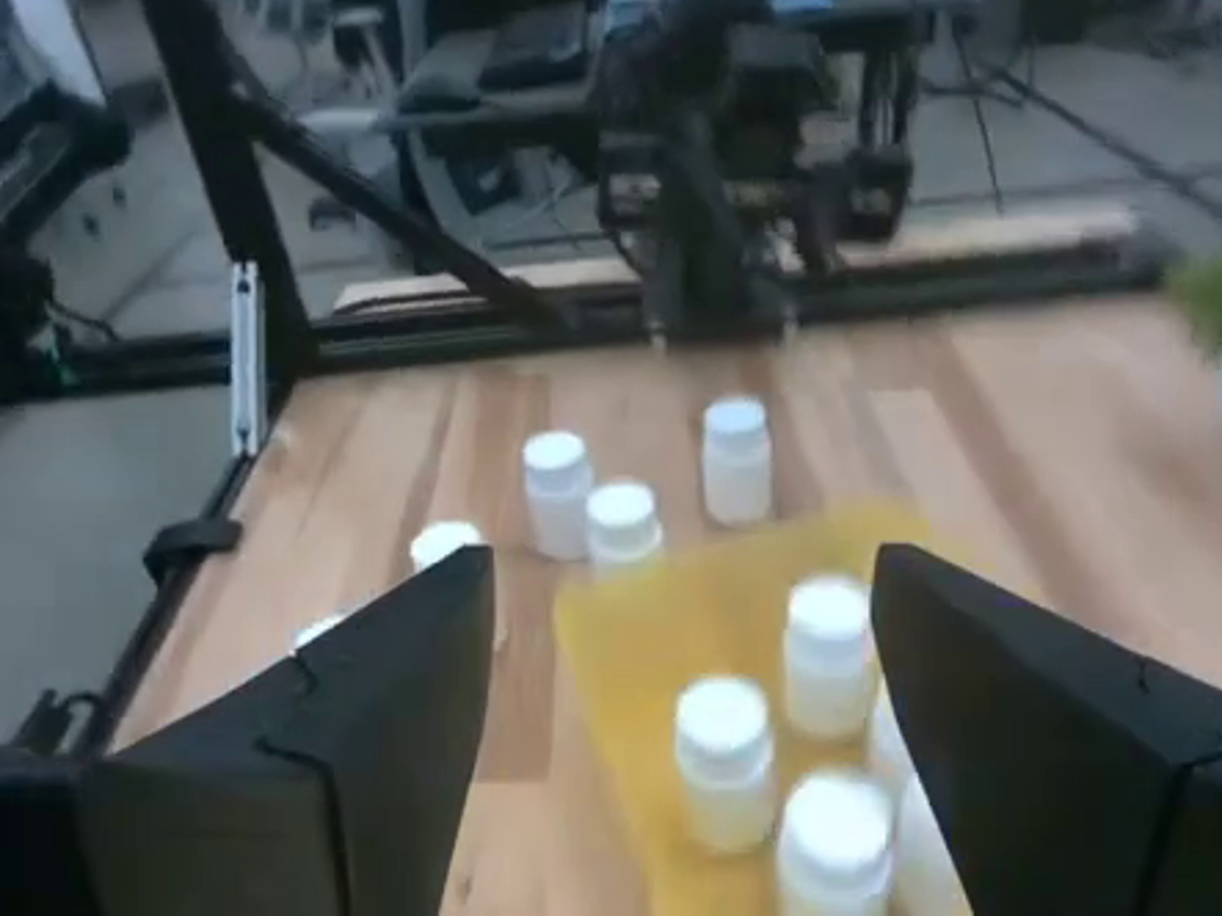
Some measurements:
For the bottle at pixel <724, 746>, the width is 3.7 cm.
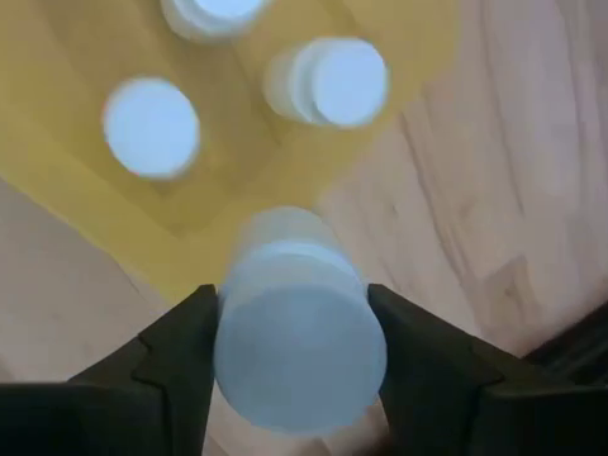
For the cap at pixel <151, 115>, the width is 3.6 cm.
